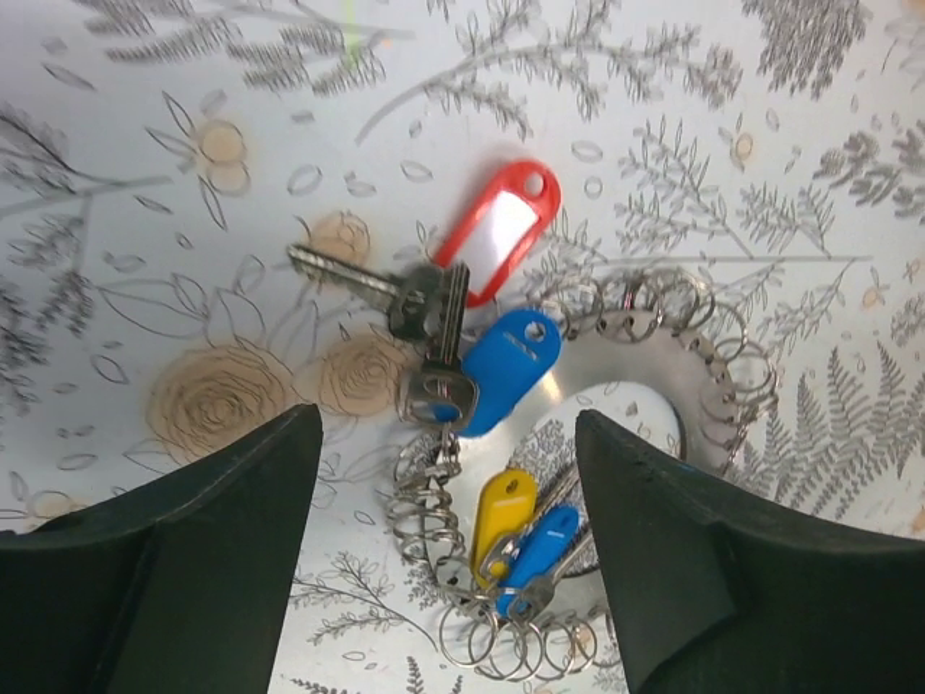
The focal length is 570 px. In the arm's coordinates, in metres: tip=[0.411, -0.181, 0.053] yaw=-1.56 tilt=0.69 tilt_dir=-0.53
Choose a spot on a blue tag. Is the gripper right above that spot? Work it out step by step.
Blue tag: at (522, 346)
Going straight down, the gripper lands at: (416, 390)
Gap right in the picture ~ 0.030 m
Gap up in the picture ~ 0.014 m
Picture right, in the arm's axes = (cos(yaw), sin(yaw)) = (cos(-1.56), sin(-1.56)) = (0.011, -1.000)
Picture up, in the arm's axes = (-sin(yaw), cos(yaw)) = (1.000, 0.011)
Move = gap right * picture right + gap up * picture up = 0.030 * (0.011, -1.000) + 0.014 * (1.000, 0.011) = (0.014, -0.030) m
Goal = tip + move = (0.411, -0.181) + (0.014, -0.030) = (0.425, -0.211) m
Length of the move = sqrt(0.014**2 + (-0.030)**2) = 0.033 m
Lined up (within 0.02 m)? 0.033 >= 0.02, so no
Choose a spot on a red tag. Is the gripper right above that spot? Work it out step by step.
Red tag: at (518, 203)
Going straight down, the gripper lands at: (416, 390)
Gap right in the picture ~ 0.035 m
Gap up in the picture ~ 0.055 m
Picture right, in the arm's axes = (cos(yaw), sin(yaw)) = (cos(-1.56), sin(-1.56)) = (0.011, -1.000)
Picture up, in the arm's axes = (-sin(yaw), cos(yaw)) = (1.000, 0.011)
Move = gap right * picture right + gap up * picture up = 0.035 * (0.011, -1.000) + 0.055 * (1.000, 0.011) = (0.055, -0.034) m
Goal = tip + move = (0.411, -0.181) + (0.055, -0.034) = (0.466, -0.215) m
Length of the move = sqrt(0.055**2 + (-0.034)**2) = 0.065 m
Lined up (within 0.02 m)? 0.065 >= 0.02, so no
